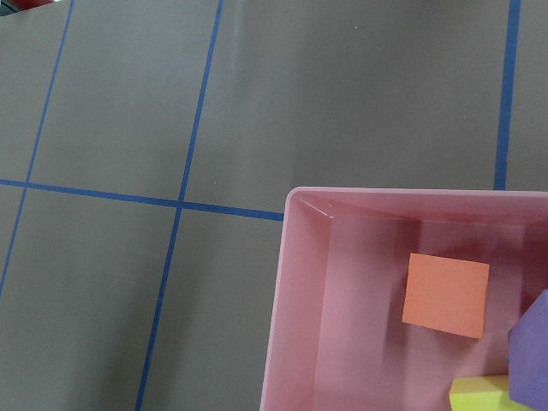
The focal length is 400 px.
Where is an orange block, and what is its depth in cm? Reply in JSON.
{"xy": [446, 293], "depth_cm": 34.5}
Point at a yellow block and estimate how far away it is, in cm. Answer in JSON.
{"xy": [478, 393], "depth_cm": 32.2}
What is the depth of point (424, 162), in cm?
42.8
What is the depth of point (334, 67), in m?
0.502
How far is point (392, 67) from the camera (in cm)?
46.5
